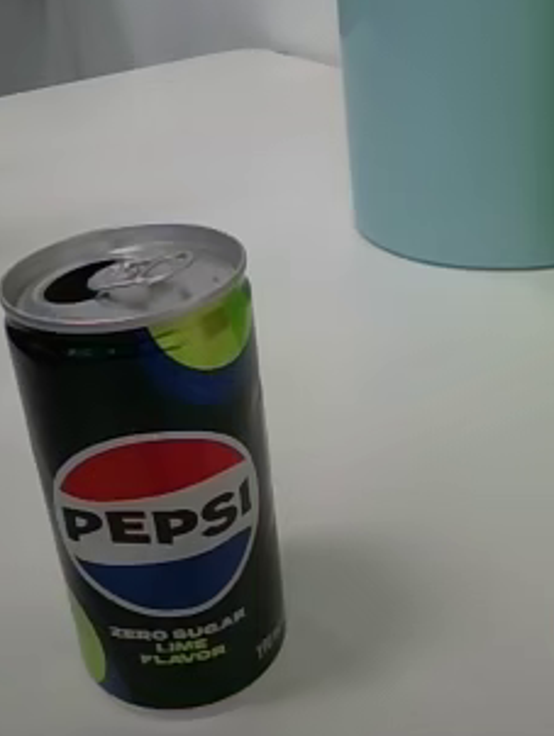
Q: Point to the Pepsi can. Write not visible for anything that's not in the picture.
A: (x=145, y=469)
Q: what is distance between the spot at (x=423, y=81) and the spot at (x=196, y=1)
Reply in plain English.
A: It's about 775 mm.
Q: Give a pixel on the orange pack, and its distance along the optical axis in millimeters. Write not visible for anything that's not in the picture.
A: not visible
